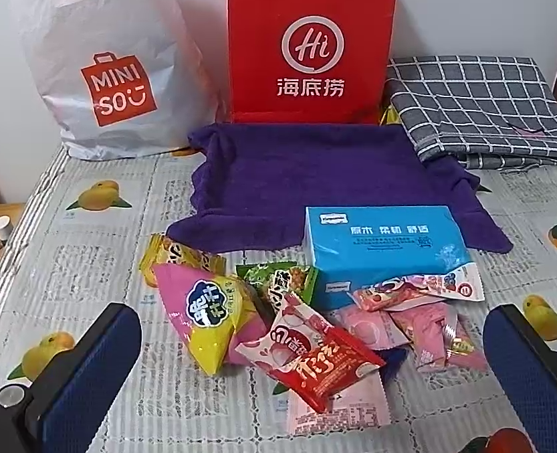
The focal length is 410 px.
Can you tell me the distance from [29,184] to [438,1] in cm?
88.8

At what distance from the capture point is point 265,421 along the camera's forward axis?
0.303 meters

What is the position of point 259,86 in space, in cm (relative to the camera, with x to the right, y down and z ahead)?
(-2.9, -19.6, 55.6)

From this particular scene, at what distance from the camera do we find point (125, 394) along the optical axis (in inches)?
12.33

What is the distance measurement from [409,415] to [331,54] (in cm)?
45.4

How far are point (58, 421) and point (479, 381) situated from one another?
1.143 feet

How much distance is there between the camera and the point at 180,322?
0.324 meters

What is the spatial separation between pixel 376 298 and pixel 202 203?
219 mm

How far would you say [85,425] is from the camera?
0.259ft

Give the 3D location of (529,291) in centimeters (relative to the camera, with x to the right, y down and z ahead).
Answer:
(27.8, 7.9, 39.5)

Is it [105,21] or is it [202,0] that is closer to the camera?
[105,21]

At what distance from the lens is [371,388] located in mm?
297

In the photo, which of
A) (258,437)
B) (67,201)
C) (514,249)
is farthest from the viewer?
(67,201)

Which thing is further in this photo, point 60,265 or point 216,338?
point 60,265

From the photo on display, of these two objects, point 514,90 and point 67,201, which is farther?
point 514,90

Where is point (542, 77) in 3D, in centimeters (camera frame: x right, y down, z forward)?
(51.3, -28.3, 64.1)

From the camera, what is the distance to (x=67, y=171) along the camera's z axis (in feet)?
1.803

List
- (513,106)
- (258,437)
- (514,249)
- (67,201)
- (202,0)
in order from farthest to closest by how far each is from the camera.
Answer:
(513,106) > (202,0) > (67,201) > (514,249) > (258,437)

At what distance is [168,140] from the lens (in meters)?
0.570

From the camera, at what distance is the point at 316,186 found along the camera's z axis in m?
0.527

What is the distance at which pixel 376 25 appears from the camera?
1.643 feet

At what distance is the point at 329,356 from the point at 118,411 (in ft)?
0.595

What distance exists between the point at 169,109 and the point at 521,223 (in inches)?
19.77
